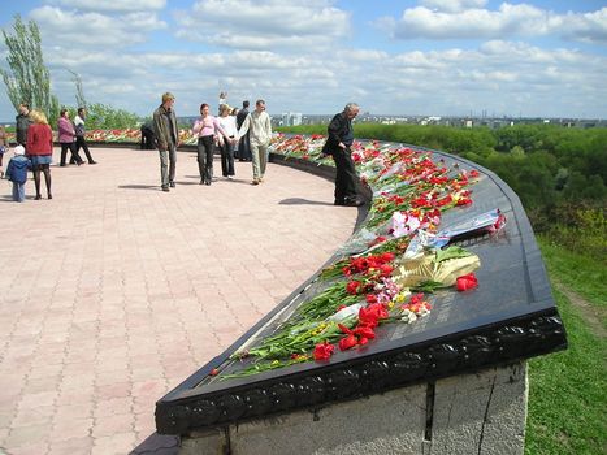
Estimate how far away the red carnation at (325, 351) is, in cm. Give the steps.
Edges: (313, 351), (334, 351)
Real size ≈ 9.0 cm
Size in the image = 334 − 313 = 21 px
Focal length ≈ 610 px
Depth = focal length × real size ÷ size in the image = 610 × 9.0 ÷ 21 = 261.4 cm
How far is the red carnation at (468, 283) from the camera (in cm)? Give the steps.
Edges: (455, 287), (477, 280)
Real size ≈ 11.1 cm
Size in the image = √((477 − 455)² + (287 − 280)²) = 23 px
Depth = focal length × real size ÷ size in the image = 610 × 11.1 ÷ 23 = 294.4 cm
